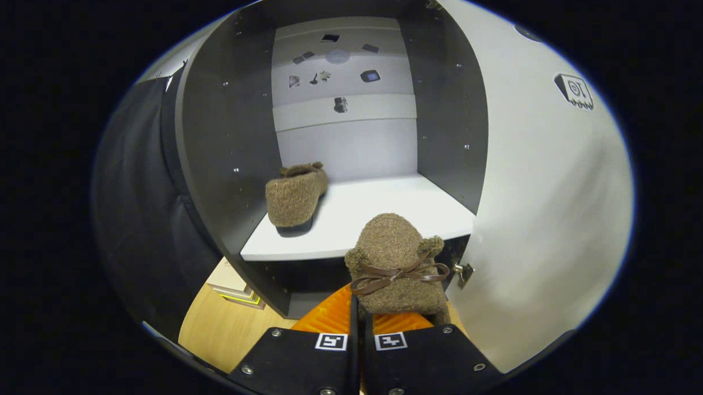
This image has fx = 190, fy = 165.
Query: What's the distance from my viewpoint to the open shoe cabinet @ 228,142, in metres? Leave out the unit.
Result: 0.205
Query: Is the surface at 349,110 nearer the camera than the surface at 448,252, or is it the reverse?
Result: surface at 448,252
